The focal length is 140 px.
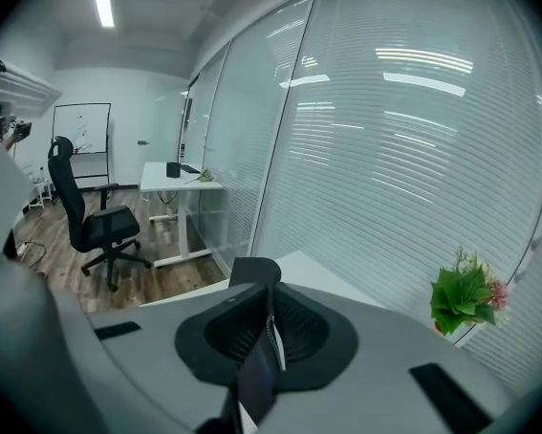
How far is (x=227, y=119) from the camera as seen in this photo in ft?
3.57

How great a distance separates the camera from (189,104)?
2.70 metres

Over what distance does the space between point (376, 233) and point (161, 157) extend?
163.75 inches

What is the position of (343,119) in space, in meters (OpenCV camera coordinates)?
(0.283, -0.378, 0.463)

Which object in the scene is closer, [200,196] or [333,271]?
[333,271]

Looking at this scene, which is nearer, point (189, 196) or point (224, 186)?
point (224, 186)

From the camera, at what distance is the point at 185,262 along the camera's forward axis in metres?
1.36

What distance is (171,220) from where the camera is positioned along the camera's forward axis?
201.6cm

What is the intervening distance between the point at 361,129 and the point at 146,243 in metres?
2.19

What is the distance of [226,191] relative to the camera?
1169 millimetres

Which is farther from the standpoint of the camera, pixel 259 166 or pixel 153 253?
pixel 153 253

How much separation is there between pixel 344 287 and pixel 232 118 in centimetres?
133.7

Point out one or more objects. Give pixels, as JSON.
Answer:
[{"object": "whiteboard", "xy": [81, 127]}]

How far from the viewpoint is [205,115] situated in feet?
4.91

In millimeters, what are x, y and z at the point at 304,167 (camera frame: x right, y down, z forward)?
(152, -224, 626)

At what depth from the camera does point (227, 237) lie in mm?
1224

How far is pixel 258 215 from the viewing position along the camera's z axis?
86.4 cm

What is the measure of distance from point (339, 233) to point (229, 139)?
1.07 m
